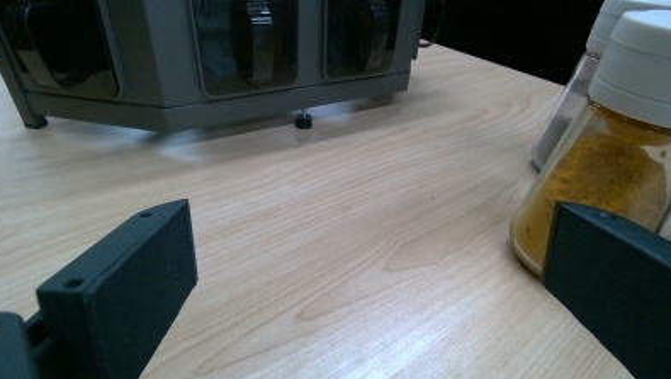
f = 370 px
the yellow jar at pixel (627, 147) distance from lens: 17.1 centimetres
greater camera distance (point (508, 347), point (126, 9)): point (126, 9)
the dark grey corner rack at pixel (230, 106) range from camera: 31.8 centimetres
greater camera distance (point (78, 184), point (372, 350)): point (78, 184)
3D dist the yellow jar at pixel (627, 147) to the dark grey corner rack at pixel (230, 106): 27.6 centimetres
range to point (372, 327): 18.6 centimetres
point (602, 322) vs point (9, 111) farther: point (9, 111)
